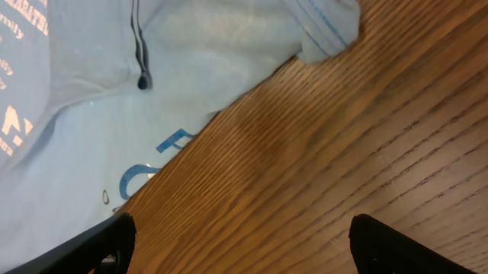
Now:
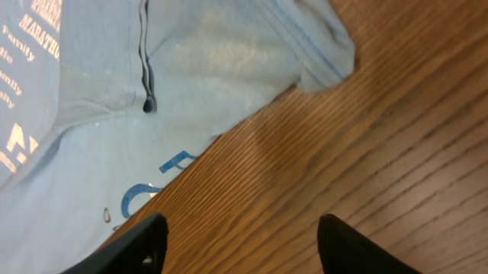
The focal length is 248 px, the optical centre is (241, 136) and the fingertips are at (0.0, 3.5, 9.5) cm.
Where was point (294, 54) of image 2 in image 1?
[295, 17]
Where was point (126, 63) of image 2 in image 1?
[119, 37]
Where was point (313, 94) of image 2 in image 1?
[315, 66]
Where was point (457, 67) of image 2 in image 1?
[470, 32]
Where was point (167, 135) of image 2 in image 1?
[163, 113]
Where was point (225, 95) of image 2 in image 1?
[222, 69]
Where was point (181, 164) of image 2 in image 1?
[179, 143]
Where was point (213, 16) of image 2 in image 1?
out of view
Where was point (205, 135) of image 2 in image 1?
[202, 112]
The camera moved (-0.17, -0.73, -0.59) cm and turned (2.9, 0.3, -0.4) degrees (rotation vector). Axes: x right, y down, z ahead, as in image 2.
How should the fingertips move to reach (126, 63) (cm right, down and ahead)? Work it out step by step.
Same point in image 1: (119, 37)
Lens distortion: small
With the camera's turn undone = (119, 37) rotated by (-2.9, -0.3, 0.4) degrees = (120, 50)
Disparity in y = 50 - 63 = -13 px
Pixels from centre = 50 - 136 = -86 px
Depth = (focal length × move down - pixels from centre × move ahead) / disparity = (248 × (-0.73) - (-86) × (-0.59)) / (-13) = (-181.04 - 50.74) / (-13) = -231.78 / (-13) = 17.8 cm
Right of the camera = (x - centre x) × depth / focal length = (126 - 241) × 17.8 / 248 = -8.3 cm
Down from the camera = (y - centre y) × depth / focal length = (63 - 136) × 17.8 / 248 = -5.2 cm
From the fingertips = (right, down, depth) - fingertips = (-8.3, -5.2, 17.8) - (0.0, 3.5, 9.5) = (-8.3, -8.7, 8.3) cm
Between the fingers? no
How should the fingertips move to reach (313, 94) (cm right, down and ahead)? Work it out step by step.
Same point in image 1: (315, 66)
Lens distortion: small
With the camera's turn undone = (315, 66) rotated by (-2.9, -0.3, 0.4) degrees = (313, 80)
Disparity in y = 80 - 94 = -14 px
Pixels from centre = 80 - 136 = -56 px
Depth = (focal length × move down - pixels from centre × move ahead) / disparity = (248 × (-0.73) - (-56) × (-0.59)) / (-14) = (-181.04 - 33.04) / (-14) = -214.08 / (-14) = 15.3 cm
Right of the camera = (x - centre x) × depth / focal length = (313 - 241) × 15.3 / 248 = 4.4 cm
Down from the camera = (y - centre y) × depth / focal length = (94 - 136) × 15.3 / 248 = -2.6 cm
From the fingertips = (right, down, depth) - fingertips = (4.4, -2.6, 15.3) - (0.0, 3.5, 9.5) = (4.4, -6.1, 5.8) cm
Between the fingers? no
